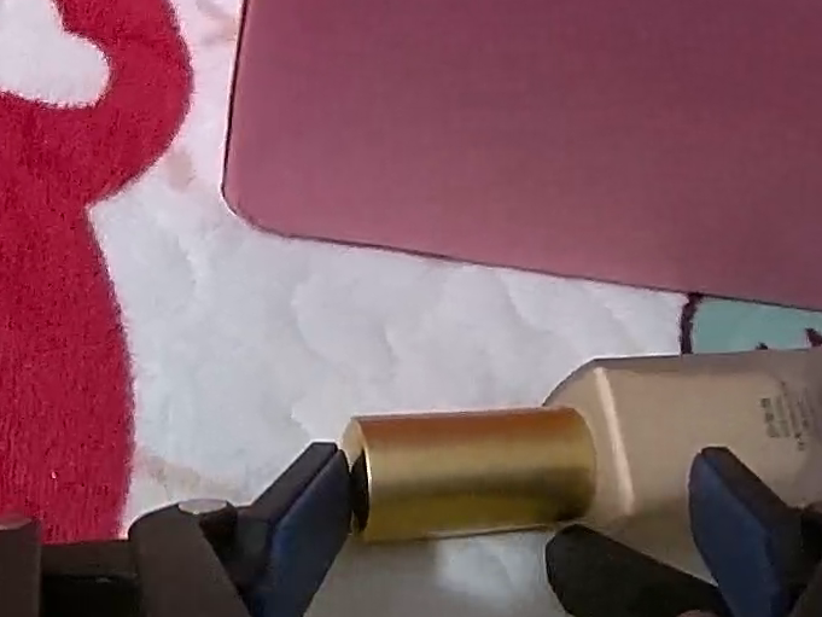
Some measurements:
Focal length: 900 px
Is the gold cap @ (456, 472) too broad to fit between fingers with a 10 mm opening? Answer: yes
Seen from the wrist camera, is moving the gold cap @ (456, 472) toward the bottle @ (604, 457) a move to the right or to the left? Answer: right
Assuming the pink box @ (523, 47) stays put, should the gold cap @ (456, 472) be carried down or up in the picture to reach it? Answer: up
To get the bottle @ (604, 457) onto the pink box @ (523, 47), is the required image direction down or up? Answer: up
